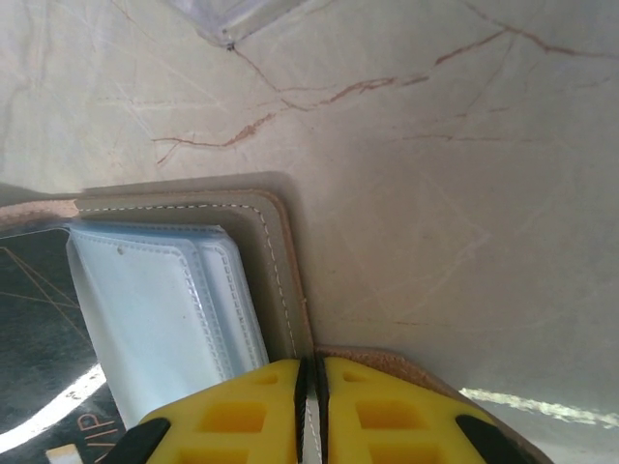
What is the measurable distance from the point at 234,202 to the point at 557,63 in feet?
0.198

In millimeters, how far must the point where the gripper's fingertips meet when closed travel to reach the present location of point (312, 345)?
8

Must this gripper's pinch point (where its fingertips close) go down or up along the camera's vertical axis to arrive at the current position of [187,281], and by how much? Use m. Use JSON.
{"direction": "up", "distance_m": 0.024}

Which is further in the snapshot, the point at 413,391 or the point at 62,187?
the point at 62,187

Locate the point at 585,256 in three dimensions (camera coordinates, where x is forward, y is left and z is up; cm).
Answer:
(6.2, -4.7, -0.4)

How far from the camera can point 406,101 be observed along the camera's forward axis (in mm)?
62

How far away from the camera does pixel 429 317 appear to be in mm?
78

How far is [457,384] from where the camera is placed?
0.082m

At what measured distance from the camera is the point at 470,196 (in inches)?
2.55

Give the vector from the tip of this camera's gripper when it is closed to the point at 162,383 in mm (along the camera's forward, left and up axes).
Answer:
(22, 45, -10)

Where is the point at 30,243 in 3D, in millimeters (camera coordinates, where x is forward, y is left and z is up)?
(110, 80, -3)

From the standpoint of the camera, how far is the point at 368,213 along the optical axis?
2.86 inches

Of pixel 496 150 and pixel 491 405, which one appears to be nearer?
pixel 496 150

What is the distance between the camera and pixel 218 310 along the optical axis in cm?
8.6

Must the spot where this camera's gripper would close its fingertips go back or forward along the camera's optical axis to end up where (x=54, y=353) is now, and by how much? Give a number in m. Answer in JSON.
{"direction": "forward", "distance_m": 0.030}

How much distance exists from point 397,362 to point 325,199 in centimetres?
4.0

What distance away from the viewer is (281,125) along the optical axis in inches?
2.80

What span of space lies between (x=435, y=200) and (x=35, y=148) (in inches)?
3.87

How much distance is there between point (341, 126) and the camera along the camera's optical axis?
67 mm

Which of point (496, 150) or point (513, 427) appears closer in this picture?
point (496, 150)

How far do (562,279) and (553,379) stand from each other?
0.023 meters

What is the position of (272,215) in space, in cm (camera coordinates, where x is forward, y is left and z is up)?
(7.8, 0.7, 0.4)

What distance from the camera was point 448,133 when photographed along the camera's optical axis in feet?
0.203

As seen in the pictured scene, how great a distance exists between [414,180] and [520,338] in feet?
0.124

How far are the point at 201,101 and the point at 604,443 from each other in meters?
0.106
